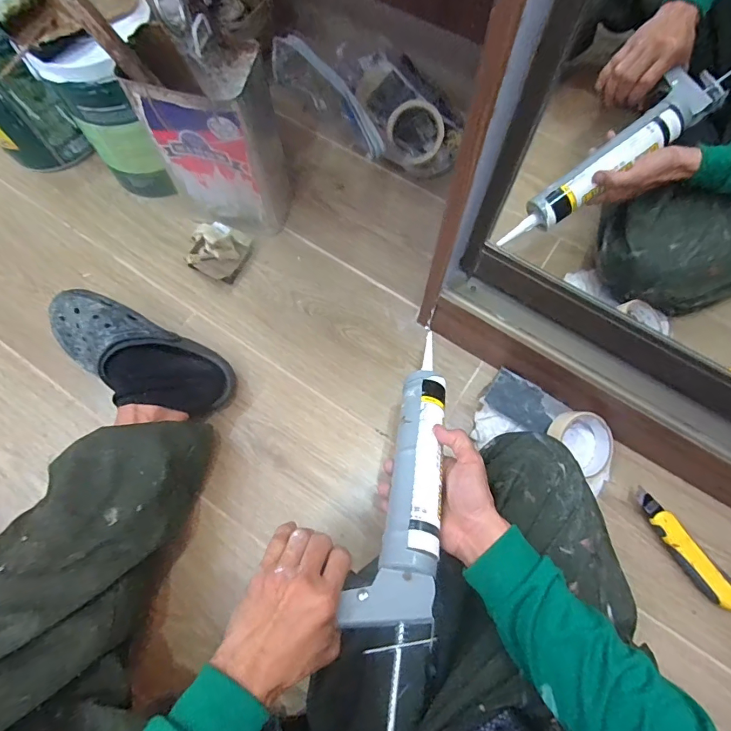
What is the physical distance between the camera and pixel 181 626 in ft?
1.676

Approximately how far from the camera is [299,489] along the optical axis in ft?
1.876

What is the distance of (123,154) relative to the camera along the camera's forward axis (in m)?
0.671

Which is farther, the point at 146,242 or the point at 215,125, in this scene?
the point at 146,242

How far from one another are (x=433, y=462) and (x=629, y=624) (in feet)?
0.825

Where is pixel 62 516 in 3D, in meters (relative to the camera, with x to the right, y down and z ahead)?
(-0.297, 0.148, 0.423)

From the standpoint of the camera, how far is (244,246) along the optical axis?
693 mm

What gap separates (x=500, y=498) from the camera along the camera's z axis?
1.498 feet

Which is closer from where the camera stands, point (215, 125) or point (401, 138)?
point (215, 125)

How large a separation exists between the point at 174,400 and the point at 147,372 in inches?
1.86

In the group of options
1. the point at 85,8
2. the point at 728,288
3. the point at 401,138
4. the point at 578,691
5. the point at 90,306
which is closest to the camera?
the point at 578,691

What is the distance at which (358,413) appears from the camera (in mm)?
614

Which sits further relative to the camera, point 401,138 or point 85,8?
point 401,138

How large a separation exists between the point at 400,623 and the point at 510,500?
0.172 metres

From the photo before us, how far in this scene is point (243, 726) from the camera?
29.7 cm

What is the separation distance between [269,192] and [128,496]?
1.479 feet

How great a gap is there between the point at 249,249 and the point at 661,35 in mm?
659

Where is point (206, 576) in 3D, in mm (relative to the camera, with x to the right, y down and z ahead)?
(-198, 263, 532)

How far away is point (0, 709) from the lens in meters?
0.308

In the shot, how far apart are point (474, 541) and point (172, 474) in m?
0.329

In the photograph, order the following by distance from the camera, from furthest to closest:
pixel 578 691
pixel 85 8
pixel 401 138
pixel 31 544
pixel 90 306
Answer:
pixel 401 138 > pixel 90 306 > pixel 85 8 > pixel 31 544 > pixel 578 691

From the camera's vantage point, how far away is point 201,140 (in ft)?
1.828

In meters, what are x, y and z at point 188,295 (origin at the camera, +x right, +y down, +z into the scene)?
(-0.278, -0.110, 0.684)
